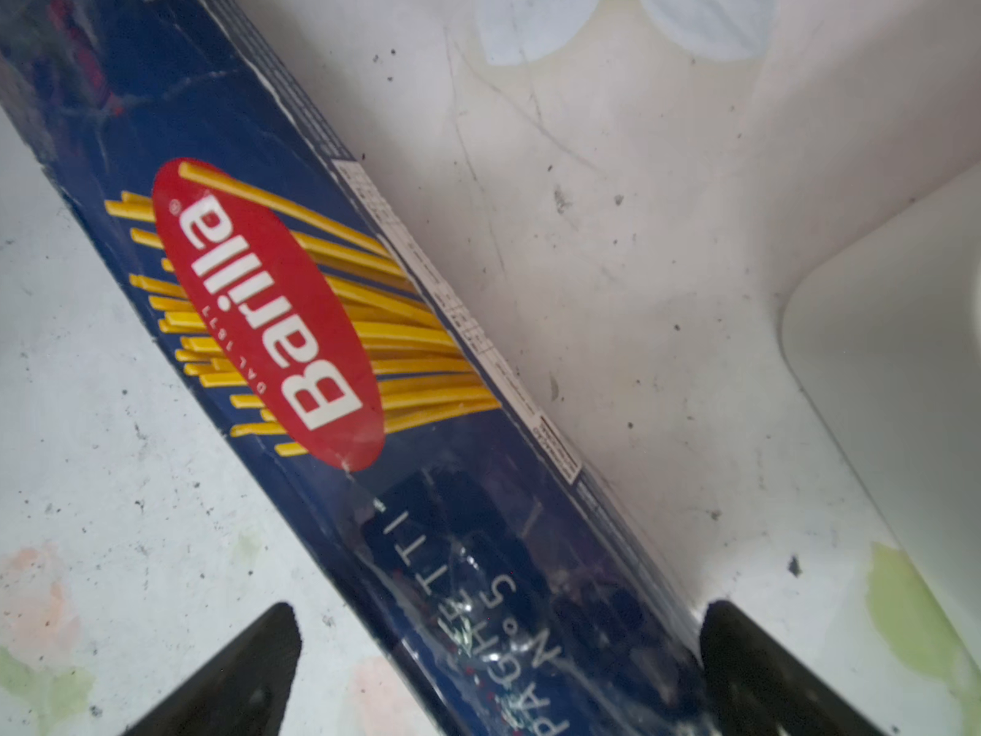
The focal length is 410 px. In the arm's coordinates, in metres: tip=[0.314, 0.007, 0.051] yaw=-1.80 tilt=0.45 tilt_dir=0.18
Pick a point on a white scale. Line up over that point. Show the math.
White scale: pixel (942, 414)
Going straight down, the gripper lands at: (494, 626)
Gap right in the image ≈ 0.083 m
Gap up in the image ≈ 0.047 m
Image right, in the arm's axes = (cos(yaw), sin(yaw)) = (cos(-1.80), sin(-1.80)) = (-0.227, -0.974)
Image up, in the arm's axes = (-sin(yaw), cos(yaw)) = (0.974, -0.227)
Move = gap right * image right + gap up * image up = 0.083 * (-0.227, -0.974) + 0.047 * (0.974, -0.227) = (0.027, -0.092) m
Target = tip + move = (0.314, 0.007) + (0.027, -0.092) = (0.341, -0.085) m
Length of the move = sqrt(0.027^2 + (-0.092)^2) = 0.096 m
Lined up to begin with (within 0.02 m)? 0.096 >= 0.02, so no
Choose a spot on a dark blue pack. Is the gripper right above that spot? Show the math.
Dark blue pack: pixel (304, 319)
Going straight down, the gripper lands at: (494, 626)
Gap right in the image ≈ -0.042 m
Gap up in the image ≈ 0.066 m
Image right, in the arm's axes = (cos(yaw), sin(yaw)) = (cos(-1.80), sin(-1.80)) = (-0.227, -0.974)
Image up, in the arm's axes = (-sin(yaw), cos(yaw)) = (0.974, -0.227)
Move = gap right * image right + gap up * image up = -0.042 * (-0.227, -0.974) + 0.066 * (0.974, -0.227) = (0.074, 0.026) m
Target = tip + move = (0.314, 0.007) + (0.074, 0.026) = (0.388, 0.033) m
Length of the move = sqrt(0.074^2 + 0.026^2) = 0.078 m
Lined up (within 0.02 m)? 0.078 >= 0.02, so no
